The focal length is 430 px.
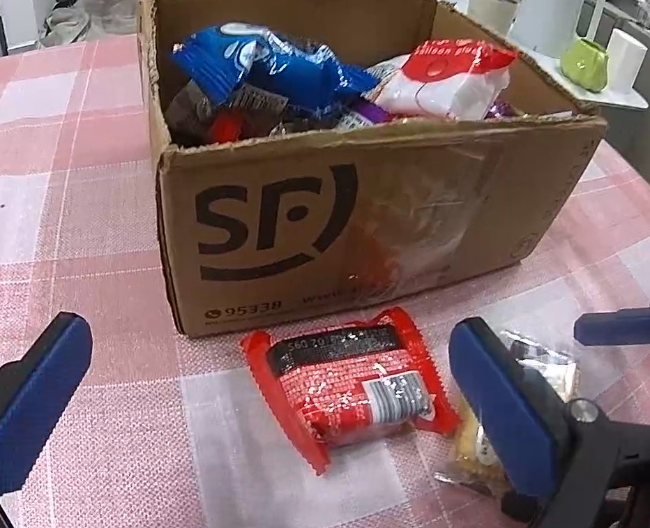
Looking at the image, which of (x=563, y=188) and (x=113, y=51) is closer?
(x=563, y=188)

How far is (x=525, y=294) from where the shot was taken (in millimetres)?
265

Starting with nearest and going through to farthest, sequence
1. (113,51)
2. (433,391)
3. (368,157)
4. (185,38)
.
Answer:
(368,157), (433,391), (185,38), (113,51)

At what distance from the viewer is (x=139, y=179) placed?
0.284m

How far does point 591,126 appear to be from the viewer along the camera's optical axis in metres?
0.184

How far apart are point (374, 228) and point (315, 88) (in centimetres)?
6.8

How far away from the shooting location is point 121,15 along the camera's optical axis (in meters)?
1.698

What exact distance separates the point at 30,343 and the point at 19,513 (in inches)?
3.76

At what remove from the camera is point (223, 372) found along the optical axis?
0.683ft

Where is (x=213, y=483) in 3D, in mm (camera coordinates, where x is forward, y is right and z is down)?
(172, -46, 100)

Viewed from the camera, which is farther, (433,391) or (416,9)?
(416,9)

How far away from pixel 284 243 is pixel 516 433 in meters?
0.117

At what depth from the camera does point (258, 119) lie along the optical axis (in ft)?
0.591

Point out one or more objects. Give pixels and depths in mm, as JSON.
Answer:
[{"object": "white kettle", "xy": [556, 4], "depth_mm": 851}, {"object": "open cardboard box", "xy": [351, 217], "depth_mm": 172}, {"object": "blue bag", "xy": [261, 63], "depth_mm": 164}, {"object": "red packet", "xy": [351, 395], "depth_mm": 178}, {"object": "round table", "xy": [17, 203], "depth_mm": 249}]

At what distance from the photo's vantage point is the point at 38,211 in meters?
0.249

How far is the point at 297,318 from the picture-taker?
0.745 feet

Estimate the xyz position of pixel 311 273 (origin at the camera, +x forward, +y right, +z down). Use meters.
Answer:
(0.195, -0.006, 0.004)

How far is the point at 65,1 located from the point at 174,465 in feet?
8.125
